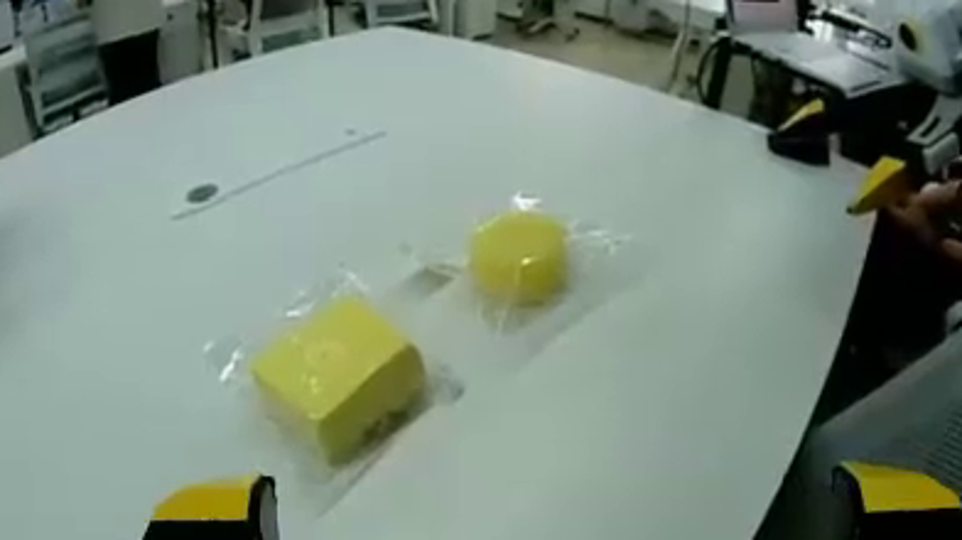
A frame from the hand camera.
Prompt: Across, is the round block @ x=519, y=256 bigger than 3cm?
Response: yes

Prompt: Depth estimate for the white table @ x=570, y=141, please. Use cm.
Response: 64.9cm

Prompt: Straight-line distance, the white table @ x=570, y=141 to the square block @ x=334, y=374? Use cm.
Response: 45.5cm

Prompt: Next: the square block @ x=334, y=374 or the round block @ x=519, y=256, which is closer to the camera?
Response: the square block

